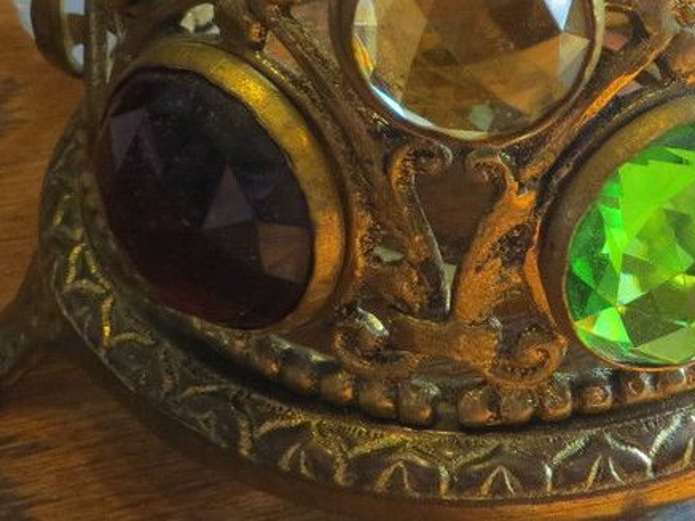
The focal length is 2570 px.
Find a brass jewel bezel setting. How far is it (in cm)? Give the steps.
Pixel: (290, 145)
Edges: (192, 40), (332, 298)
Apparent span = √((332 - 192)² + (298 - 40)²) = 294 px
True span ≈ 2.9 cm
Distance = focal length · true span / apparent span = 2570 · 2.9 / 294 = 25.4 cm
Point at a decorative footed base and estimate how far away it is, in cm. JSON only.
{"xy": [517, 466], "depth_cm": 26.7}
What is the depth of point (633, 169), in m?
0.252
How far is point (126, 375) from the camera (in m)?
0.281
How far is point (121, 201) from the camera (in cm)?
26.4
